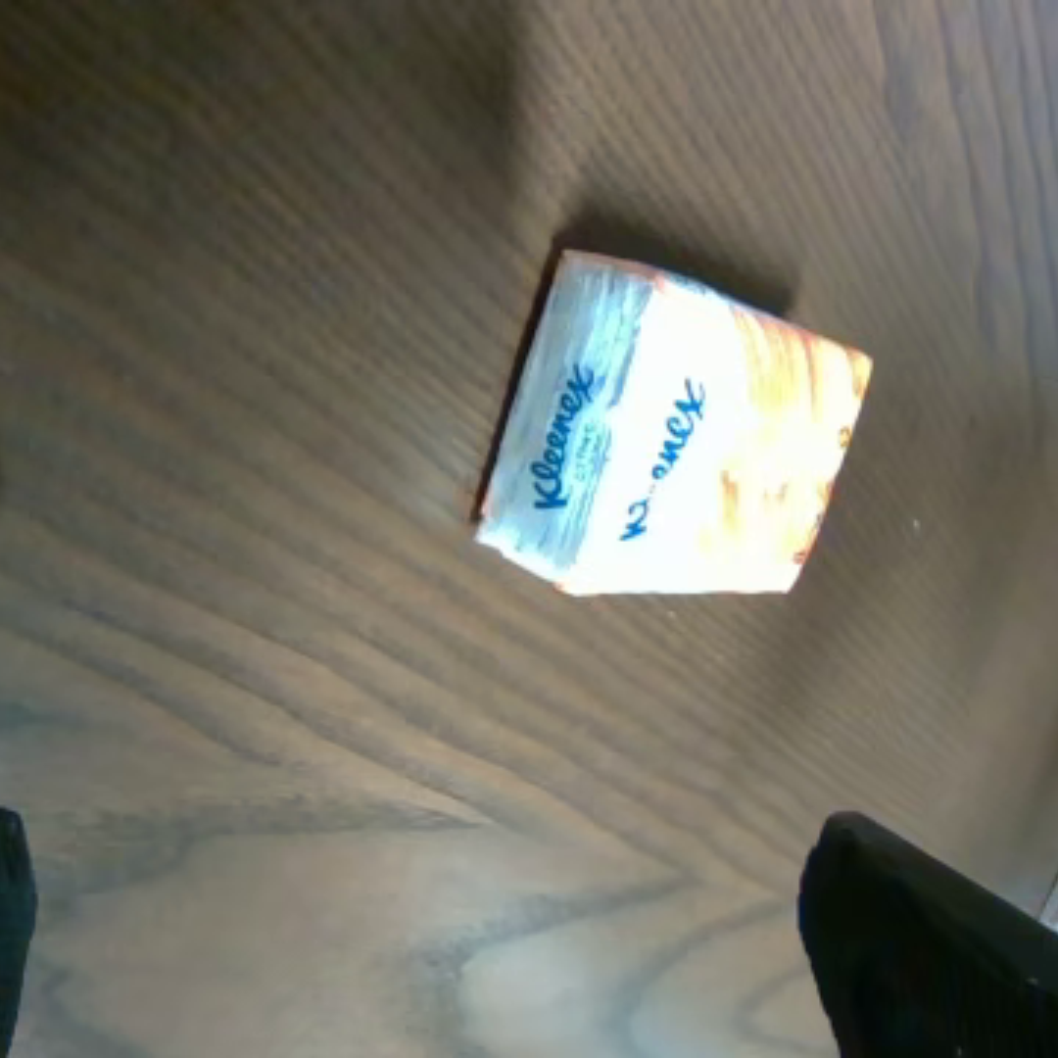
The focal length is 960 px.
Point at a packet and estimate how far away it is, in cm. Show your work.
Position in the image: (689, 401)
Endpoints: (623, 592), (722, 297)
Size in pixels = sqrt((722 - 623)^2 + (592 - 297)^2) = 311 px
Real size ≈ 5.1 cm
Distance from the camera = focal length * real size / size in pixels = 960 * 5.1 / 311 = 15.7 cm
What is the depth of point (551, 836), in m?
0.23
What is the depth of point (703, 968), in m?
0.32
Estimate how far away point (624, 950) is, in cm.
27.5
